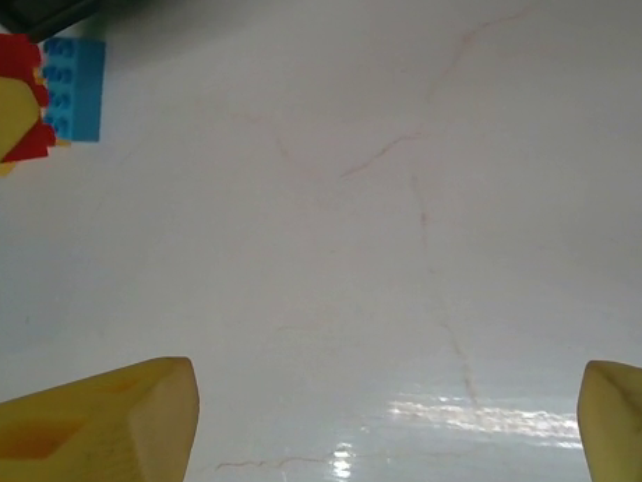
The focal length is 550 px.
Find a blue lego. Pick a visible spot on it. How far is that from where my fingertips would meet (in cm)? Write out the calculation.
Where the fingertips would meet: at (389, 386), depth ≈ 9.4 cm
Blue lego: at (74, 60), depth ≈ 33.1 cm
Forward = object depth − fingertip depth = 33.1 − 9.4 = 23.7 cm
Right of the fingertips ≈ -18.8 cm
Down from the fingertips ≈ -11.2 cm
Straight-line distance = √(forward² + right² + down²) = √(23.7² + (-18.8)² + (-11.2)²) = 32.3 cm
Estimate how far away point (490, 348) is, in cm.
22.2
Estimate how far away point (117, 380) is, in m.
0.08
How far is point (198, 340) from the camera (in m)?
0.31
